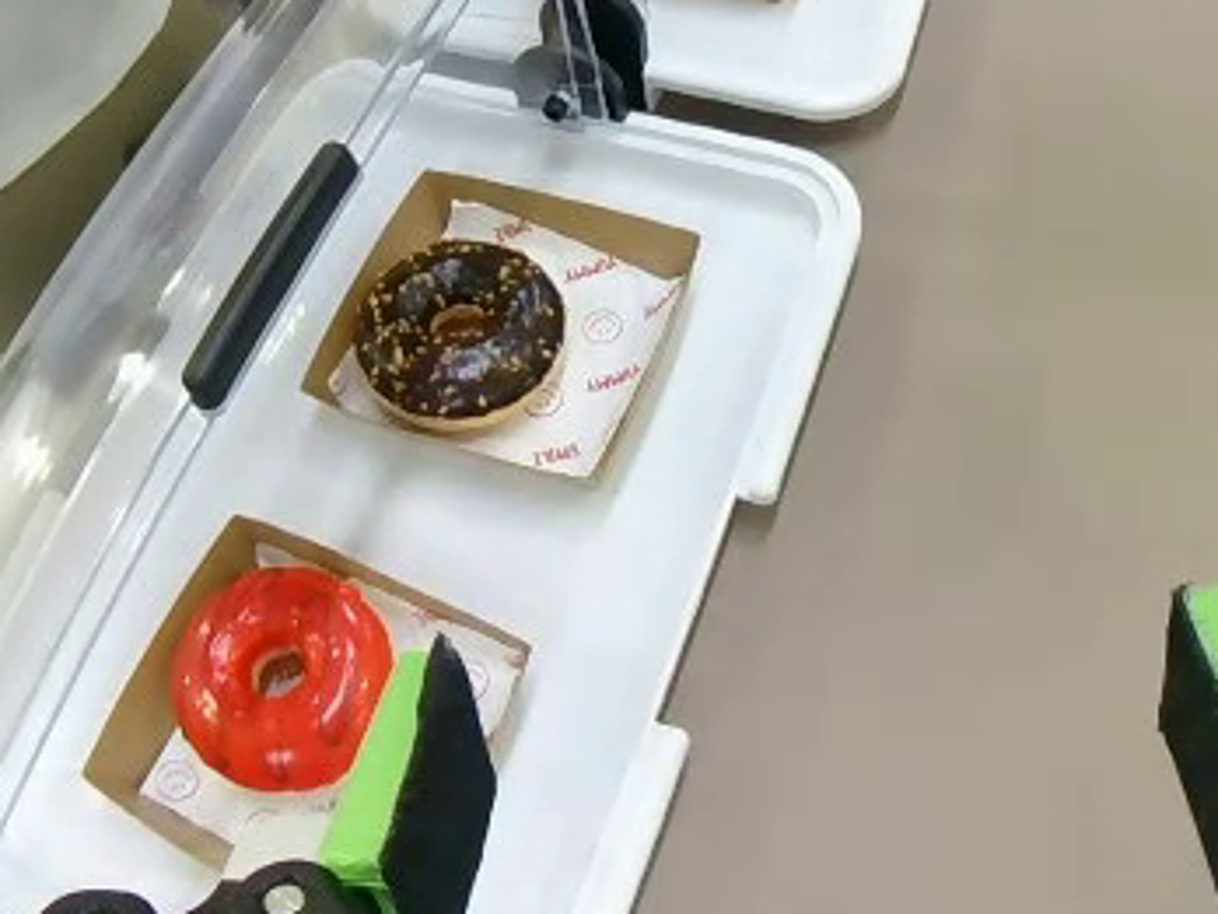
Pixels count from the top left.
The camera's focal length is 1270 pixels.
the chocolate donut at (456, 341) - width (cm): 9
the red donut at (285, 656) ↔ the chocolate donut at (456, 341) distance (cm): 15
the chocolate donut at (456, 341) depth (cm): 53
